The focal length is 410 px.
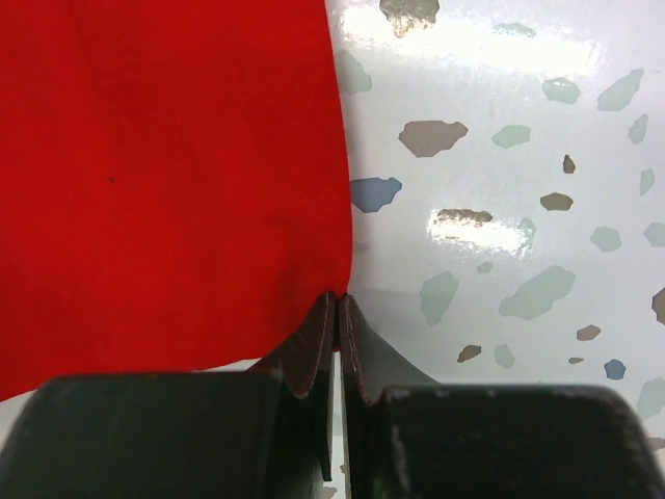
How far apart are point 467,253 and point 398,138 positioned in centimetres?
4.7

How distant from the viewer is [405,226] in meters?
0.143

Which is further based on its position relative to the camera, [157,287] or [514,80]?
[157,287]

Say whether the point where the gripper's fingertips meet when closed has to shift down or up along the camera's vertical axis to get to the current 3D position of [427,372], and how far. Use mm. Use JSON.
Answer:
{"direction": "down", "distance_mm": 29}

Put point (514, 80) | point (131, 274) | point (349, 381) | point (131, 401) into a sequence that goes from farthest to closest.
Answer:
1. point (131, 274)
2. point (514, 80)
3. point (349, 381)
4. point (131, 401)

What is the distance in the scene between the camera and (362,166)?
137 mm

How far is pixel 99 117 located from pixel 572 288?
17.4cm

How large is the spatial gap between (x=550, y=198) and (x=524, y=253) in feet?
0.067

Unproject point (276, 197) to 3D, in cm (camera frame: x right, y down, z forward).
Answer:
(-2.2, -2.0, 13.8)

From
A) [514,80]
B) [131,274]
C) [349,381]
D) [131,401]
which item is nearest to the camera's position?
[131,401]

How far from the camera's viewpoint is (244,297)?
6.00 inches

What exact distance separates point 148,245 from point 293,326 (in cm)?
6.1

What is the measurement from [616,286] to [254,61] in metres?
0.145

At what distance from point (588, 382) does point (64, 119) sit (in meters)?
0.215

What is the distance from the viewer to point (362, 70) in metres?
0.126

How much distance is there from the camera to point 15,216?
15.1 centimetres

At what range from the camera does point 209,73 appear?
0.418 ft

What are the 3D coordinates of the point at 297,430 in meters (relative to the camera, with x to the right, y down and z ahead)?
(-0.005, 0.021, 0.049)

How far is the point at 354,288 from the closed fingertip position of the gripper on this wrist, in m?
0.010

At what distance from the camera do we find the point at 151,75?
129 mm

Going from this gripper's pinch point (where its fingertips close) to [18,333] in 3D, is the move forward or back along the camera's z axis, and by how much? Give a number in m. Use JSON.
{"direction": "forward", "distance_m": 0.019}

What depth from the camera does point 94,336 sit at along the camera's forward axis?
16.7 centimetres

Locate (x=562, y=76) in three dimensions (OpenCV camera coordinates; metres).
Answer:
(0.067, -0.054, 0.122)

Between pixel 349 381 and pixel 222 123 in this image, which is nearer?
pixel 349 381

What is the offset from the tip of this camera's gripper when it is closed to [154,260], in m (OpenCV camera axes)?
(-0.068, -0.016, 0.002)

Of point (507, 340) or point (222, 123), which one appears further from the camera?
point (507, 340)

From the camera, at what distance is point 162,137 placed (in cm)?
13.5
